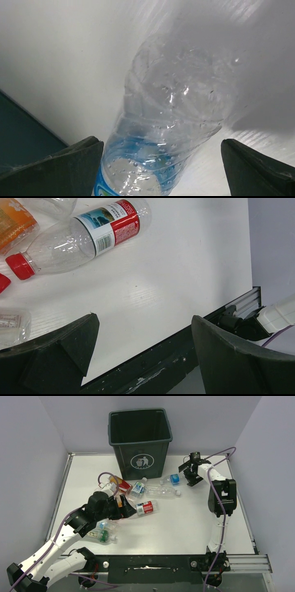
The side offset from the fingertips to the blue-labelled bottle seen at column 154, row 160 works out to 0.2 in to the left.
